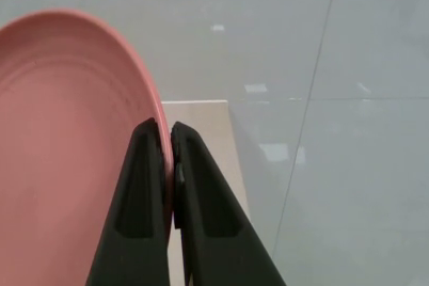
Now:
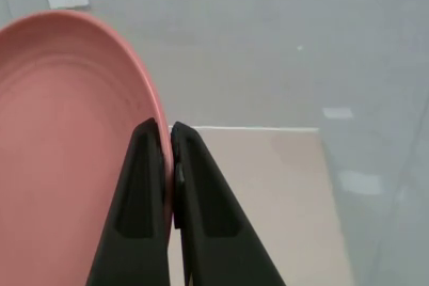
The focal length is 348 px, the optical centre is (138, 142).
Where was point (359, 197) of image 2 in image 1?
[265, 163]
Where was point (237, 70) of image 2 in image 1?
[150, 47]
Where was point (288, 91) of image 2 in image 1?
[199, 66]
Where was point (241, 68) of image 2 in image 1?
[154, 45]
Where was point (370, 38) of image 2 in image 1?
[267, 15]
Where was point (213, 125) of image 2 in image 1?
hidden
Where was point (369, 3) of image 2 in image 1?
out of view
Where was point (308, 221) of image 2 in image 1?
hidden
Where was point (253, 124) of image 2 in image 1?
[169, 99]
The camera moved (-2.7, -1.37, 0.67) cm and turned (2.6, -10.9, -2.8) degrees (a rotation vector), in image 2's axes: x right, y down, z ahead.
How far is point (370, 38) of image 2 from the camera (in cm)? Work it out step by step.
Match in image 1: (267, 15)
Lens distortion: too large to triangulate
Estimated depth ≈ 54.0 cm
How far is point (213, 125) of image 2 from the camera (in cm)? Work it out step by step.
Match in image 1: hidden, so can't triangulate
Estimated depth ≈ 72.5 cm
